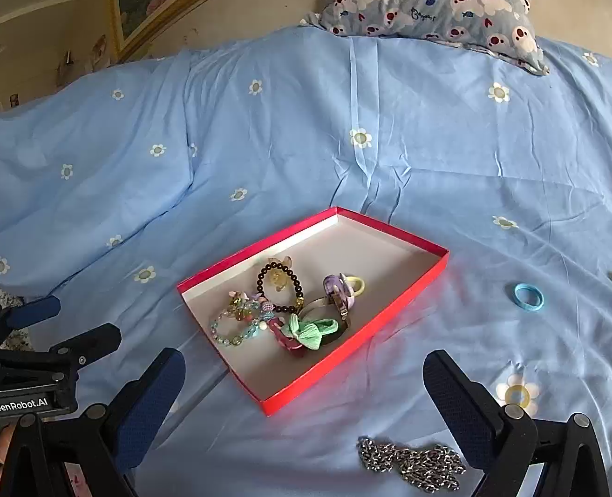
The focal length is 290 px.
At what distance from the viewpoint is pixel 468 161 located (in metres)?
0.473

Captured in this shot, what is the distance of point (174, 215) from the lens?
28.34 inches

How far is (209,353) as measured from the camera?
11.02 inches

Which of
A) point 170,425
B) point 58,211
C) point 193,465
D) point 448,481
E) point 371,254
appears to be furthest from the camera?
point 58,211

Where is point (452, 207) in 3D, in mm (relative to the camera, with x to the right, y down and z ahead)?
(256, -75, 450)

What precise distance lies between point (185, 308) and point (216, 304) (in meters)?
0.046

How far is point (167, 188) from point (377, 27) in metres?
0.715

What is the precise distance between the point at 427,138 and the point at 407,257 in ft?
0.963

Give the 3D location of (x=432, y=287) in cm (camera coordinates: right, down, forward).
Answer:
(15.3, 4.6, 32.0)

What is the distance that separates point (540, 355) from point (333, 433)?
21.1cm

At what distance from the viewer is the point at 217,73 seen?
2.395 ft

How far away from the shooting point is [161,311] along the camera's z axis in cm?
36.3

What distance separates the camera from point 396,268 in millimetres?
359

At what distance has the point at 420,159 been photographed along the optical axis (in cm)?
52.0

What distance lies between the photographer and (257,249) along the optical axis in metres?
0.408

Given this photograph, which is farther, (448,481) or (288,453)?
(288,453)

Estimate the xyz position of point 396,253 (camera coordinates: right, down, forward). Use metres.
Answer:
(0.126, 0.006, 0.388)

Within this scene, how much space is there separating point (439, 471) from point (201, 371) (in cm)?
23.7

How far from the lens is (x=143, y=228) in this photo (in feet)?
2.278

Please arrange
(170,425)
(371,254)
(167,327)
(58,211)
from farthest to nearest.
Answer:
(58,211) → (371,254) → (167,327) → (170,425)

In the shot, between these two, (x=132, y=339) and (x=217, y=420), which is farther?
(x=132, y=339)

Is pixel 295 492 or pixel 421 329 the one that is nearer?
pixel 295 492

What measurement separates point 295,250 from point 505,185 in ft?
1.319
